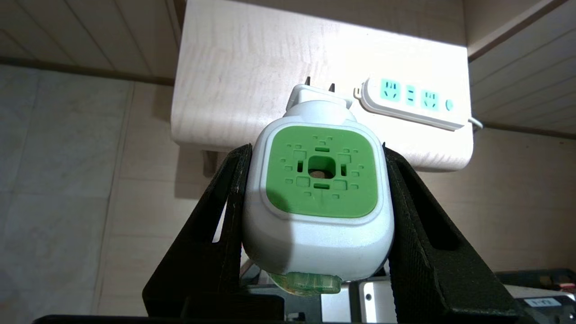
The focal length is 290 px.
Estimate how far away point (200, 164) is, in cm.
113.4
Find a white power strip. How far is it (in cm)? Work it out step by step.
Location: (425, 104)
Edges: (408, 119), (417, 82)
Size in the image = √((417 - 408)² + (119 - 82)²) = 38 px
Actual size ≈ 5.7 cm
Depth = focal length × actual size / size in the image = 290 × 5.7 / 38 = 43.5 cm
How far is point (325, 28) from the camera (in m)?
0.457
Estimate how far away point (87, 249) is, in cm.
103.0
